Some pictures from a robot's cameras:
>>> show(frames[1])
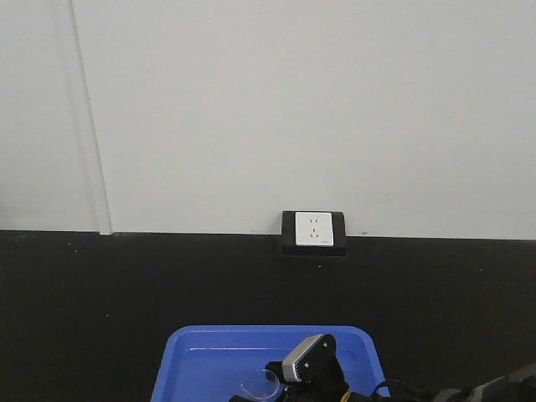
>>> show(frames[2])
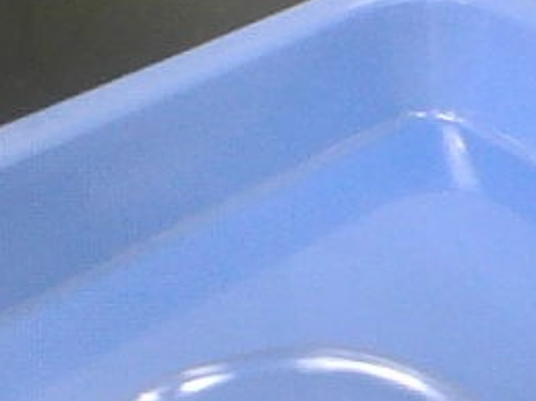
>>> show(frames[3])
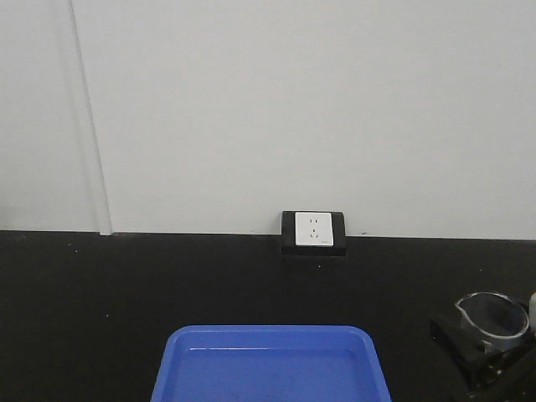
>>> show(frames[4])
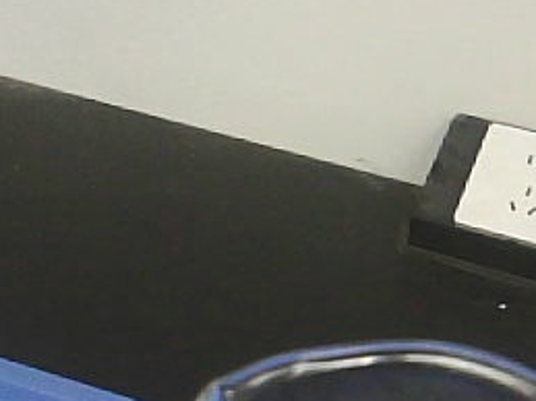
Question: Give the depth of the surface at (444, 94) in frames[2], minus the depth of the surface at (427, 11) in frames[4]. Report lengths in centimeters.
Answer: -48.6 centimetres.

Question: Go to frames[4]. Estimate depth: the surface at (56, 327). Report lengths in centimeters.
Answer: 60.9 centimetres.

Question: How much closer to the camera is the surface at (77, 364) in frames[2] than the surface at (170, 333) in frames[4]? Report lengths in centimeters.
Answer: 40.9 centimetres.

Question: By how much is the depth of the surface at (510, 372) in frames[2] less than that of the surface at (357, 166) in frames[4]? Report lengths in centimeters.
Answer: 62.6 centimetres.

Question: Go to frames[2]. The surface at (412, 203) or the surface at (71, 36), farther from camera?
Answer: The surface at (71, 36).

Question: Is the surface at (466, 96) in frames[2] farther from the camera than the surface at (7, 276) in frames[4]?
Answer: No.

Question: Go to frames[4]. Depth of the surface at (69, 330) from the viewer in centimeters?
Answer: 60.8 centimetres.

